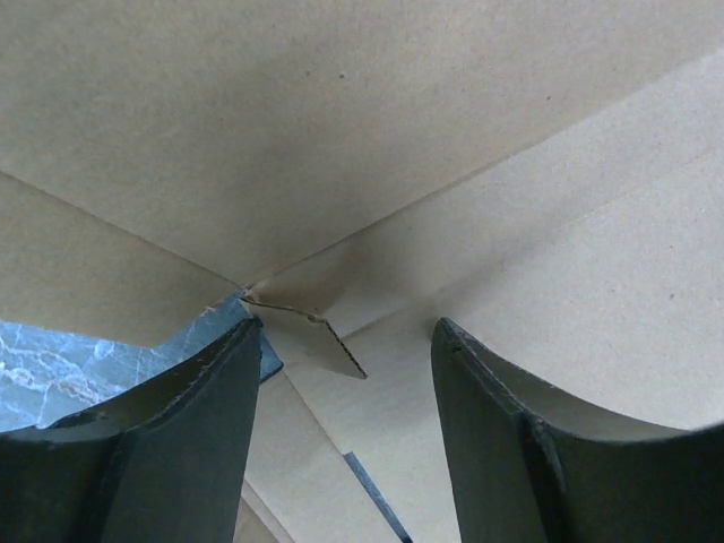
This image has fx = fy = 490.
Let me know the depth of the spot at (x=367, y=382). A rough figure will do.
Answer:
0.17 meters.
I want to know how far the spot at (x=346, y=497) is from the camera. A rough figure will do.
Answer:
0.18 meters.
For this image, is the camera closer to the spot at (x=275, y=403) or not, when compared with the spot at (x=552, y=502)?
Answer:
No.
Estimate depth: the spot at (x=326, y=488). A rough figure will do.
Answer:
0.17 meters.
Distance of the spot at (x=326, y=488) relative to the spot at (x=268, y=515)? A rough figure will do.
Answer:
0.02 meters.
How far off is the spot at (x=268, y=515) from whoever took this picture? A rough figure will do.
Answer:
0.16 meters.
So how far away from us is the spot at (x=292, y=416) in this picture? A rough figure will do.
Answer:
0.16 meters.
